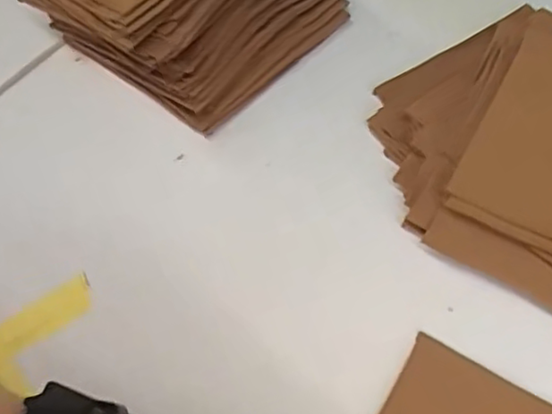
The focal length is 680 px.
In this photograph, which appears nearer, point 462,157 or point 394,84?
point 462,157

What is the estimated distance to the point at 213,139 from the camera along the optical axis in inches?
19.27

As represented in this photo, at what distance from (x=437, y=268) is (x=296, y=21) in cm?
22.8

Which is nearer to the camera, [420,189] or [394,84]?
[420,189]

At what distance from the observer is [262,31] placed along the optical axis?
51.1 cm

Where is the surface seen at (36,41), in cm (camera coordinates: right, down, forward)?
(-18.9, -13.1, 52.3)

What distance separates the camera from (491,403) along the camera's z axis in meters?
0.399

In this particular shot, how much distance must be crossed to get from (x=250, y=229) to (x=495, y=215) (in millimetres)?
157

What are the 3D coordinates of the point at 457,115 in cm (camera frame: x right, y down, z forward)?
(12.4, -6.3, 46.7)

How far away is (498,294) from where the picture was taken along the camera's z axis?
428mm

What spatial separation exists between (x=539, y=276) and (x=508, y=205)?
47mm

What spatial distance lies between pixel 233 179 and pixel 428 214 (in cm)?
13.5

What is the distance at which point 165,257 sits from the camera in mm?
452

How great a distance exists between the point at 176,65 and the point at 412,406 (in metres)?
0.264

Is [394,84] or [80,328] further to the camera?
[394,84]

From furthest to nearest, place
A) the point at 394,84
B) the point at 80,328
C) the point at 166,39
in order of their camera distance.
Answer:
the point at 394,84 > the point at 166,39 > the point at 80,328

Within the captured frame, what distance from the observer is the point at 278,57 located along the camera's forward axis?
52.4 centimetres

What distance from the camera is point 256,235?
460 millimetres

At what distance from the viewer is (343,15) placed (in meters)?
0.558

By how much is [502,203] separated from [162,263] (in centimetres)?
21.8

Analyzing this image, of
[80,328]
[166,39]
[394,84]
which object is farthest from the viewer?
[394,84]

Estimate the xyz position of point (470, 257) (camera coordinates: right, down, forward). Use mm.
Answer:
(120, 30, 431)

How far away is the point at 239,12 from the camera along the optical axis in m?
0.492
